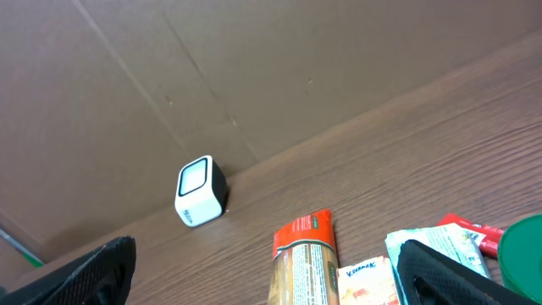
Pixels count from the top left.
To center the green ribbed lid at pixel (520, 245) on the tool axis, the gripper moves 14.1 centimeters to the right and 4.0 centimeters down.
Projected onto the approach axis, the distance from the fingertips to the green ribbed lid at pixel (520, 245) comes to 4.6 centimeters.
